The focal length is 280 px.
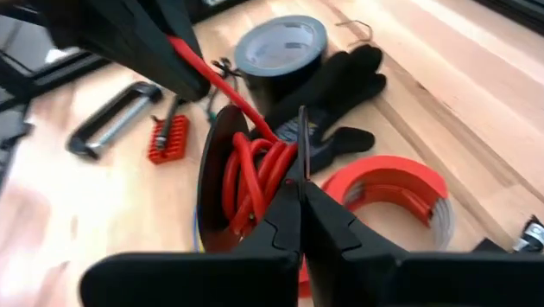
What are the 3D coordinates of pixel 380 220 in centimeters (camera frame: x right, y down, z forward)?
(9.5, 5.8, 24.4)

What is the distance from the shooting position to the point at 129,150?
38.8 cm

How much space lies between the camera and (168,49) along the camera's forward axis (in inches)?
4.84

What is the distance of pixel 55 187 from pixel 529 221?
1.709 feet

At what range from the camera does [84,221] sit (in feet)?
1.106

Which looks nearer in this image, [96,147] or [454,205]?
[454,205]

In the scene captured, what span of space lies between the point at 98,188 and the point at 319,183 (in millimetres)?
287

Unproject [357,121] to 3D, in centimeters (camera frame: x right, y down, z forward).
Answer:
(9.5, -3.6, 31.1)

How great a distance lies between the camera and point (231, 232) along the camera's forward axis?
0.118 metres

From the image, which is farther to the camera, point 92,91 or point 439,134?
point 92,91

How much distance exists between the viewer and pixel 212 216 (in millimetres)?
113

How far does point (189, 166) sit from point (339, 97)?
0.194 metres

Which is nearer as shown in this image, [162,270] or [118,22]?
[162,270]

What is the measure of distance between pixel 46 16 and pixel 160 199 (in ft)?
0.781

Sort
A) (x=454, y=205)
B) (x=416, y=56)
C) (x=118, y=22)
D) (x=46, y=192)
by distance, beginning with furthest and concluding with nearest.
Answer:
(x=46, y=192)
(x=416, y=56)
(x=454, y=205)
(x=118, y=22)

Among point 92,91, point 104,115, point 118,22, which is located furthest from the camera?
point 92,91

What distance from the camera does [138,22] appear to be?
0.119 metres

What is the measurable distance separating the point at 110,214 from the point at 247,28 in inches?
14.11

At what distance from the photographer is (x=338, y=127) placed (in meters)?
0.311

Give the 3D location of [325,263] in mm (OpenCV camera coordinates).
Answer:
(14, 28, 71)

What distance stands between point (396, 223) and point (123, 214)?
295 mm

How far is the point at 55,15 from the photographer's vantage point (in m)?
0.120

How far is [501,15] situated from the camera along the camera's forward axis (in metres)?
0.340
